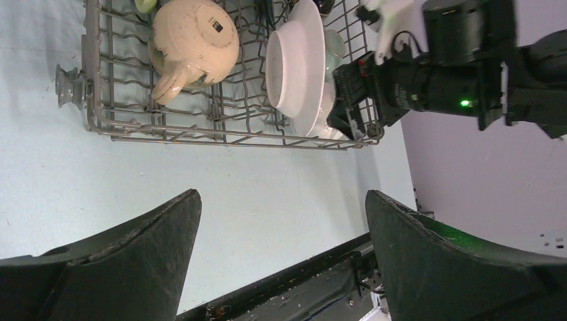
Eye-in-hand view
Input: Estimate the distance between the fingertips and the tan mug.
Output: 9.1 in
